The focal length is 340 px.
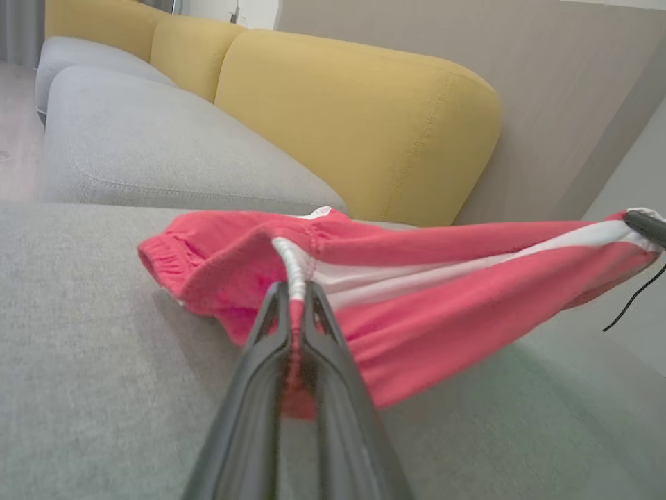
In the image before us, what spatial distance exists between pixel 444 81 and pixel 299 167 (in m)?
0.363

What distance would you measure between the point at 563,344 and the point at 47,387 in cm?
47.5

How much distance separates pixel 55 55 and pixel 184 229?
1.702 meters

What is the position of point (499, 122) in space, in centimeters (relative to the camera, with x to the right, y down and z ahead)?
(39.2, -30.2, 86.0)

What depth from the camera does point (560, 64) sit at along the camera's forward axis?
2.746 ft

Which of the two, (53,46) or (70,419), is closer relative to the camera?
(70,419)

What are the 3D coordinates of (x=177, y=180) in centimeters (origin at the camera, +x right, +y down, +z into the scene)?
(-24.7, -11.1, 52.1)

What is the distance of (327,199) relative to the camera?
73.7 cm

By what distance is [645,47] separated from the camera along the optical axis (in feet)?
2.384

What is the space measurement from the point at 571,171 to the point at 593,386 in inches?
24.97

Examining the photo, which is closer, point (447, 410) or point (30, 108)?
point (447, 410)

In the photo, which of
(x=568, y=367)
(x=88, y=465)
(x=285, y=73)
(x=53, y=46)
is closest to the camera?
(x=88, y=465)

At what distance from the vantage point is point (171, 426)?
5.60 inches

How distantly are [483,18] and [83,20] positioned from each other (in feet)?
7.724

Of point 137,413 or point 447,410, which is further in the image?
point 447,410

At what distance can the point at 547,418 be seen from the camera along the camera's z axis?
269mm

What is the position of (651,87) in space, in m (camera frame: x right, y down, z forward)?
(0.685, -0.350, 0.786)

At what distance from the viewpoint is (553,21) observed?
2.772 ft

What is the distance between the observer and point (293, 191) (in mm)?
677

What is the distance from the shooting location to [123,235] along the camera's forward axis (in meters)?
0.261

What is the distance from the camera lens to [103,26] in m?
2.026

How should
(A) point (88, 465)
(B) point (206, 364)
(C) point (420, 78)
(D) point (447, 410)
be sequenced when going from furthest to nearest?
1. (C) point (420, 78)
2. (D) point (447, 410)
3. (B) point (206, 364)
4. (A) point (88, 465)

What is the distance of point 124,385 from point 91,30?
2776 mm
